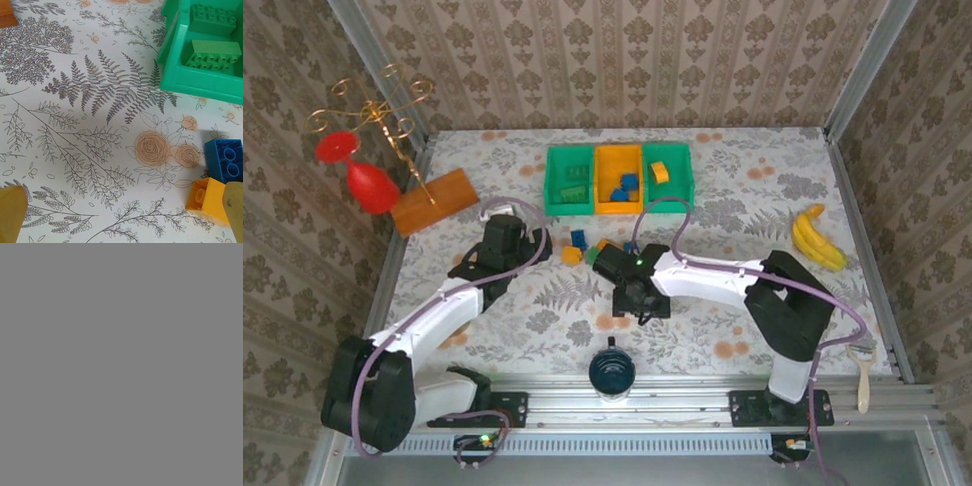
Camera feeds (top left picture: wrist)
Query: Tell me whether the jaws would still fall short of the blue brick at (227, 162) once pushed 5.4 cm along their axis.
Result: Yes.
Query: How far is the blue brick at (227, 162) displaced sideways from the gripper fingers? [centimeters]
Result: From here, 10.7 cm to the right.
